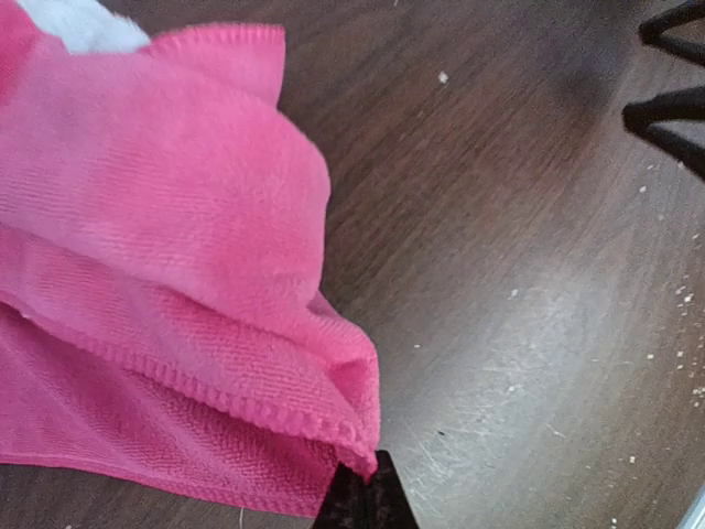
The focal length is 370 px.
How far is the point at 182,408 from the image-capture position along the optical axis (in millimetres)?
98

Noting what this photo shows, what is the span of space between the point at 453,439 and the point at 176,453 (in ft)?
0.398

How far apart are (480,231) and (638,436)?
0.185 m

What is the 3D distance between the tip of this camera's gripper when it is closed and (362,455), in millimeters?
21

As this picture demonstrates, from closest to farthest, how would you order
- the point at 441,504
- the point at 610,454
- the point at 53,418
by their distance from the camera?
1. the point at 53,418
2. the point at 441,504
3. the point at 610,454

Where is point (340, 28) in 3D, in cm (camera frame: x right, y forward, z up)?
(-1.0, 15.7, 12.4)

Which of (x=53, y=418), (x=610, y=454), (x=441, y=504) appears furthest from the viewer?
(x=610, y=454)

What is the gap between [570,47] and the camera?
184 mm

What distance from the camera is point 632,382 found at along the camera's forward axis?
0.184m

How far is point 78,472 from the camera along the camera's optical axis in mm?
127

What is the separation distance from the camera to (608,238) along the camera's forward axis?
18.2 cm

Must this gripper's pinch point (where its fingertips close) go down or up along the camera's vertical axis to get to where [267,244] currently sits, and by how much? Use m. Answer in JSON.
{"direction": "up", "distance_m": 0.063}

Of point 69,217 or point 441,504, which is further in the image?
point 441,504

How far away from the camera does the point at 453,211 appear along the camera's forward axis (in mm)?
163

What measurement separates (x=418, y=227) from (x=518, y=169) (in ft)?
0.212

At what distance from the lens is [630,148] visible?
19.0 centimetres

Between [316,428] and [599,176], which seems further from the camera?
[599,176]

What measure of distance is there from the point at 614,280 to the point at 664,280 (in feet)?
0.189

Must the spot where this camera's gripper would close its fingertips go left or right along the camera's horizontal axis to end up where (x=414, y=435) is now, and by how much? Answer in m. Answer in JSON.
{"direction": "right", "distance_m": 0.023}

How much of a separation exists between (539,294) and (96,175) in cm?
20.3

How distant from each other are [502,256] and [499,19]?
0.475 ft

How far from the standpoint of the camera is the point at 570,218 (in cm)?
17.6

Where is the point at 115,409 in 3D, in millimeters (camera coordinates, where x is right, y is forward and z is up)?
(-84, 101, -45)

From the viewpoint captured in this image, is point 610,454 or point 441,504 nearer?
point 441,504

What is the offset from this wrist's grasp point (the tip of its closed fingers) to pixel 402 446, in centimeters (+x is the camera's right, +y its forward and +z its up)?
(1.7, 6.3, -2.5)

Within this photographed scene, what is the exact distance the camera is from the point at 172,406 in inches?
3.88

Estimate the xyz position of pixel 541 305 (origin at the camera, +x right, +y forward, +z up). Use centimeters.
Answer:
(9.0, 17.1, -1.5)
